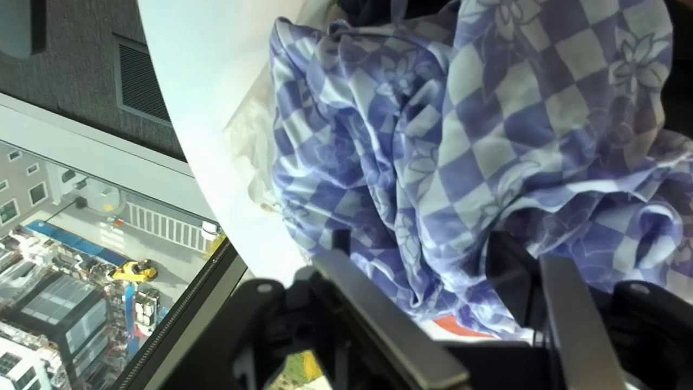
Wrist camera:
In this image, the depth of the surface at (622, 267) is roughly 6 inches.
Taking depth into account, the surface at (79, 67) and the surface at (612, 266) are 60 inches apart.
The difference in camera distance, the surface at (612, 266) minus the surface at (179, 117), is -7 inches.
